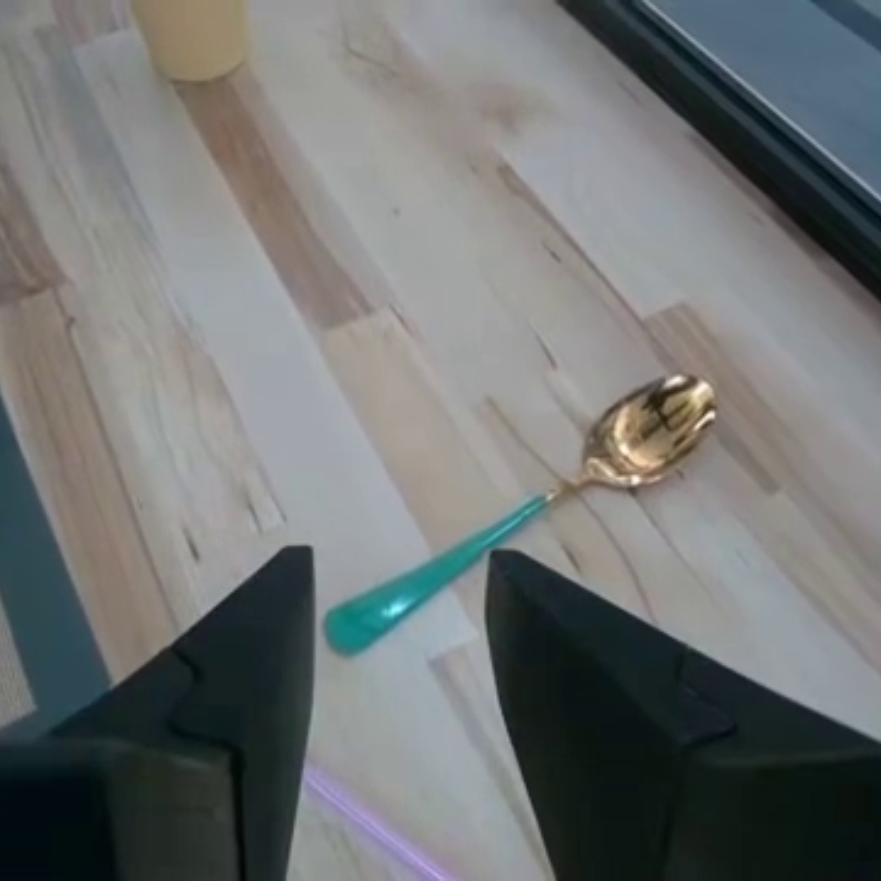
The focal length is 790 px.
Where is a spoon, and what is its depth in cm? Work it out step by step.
Pixel: (649, 429)
Edges: (331, 645), (714, 390)
Apparent size = sqrt((714 - 331)**2 + (645 - 390)**2) = 460 px
Physical size ~ 17.0 cm
Distance = focal length * physical size / apparent size = 790 * 17.0 / 460 = 29.2 cm
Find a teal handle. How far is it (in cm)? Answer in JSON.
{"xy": [370, 613], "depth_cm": 27.7}
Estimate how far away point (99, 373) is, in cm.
34.1
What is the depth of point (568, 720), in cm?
7.7
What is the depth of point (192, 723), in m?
0.060
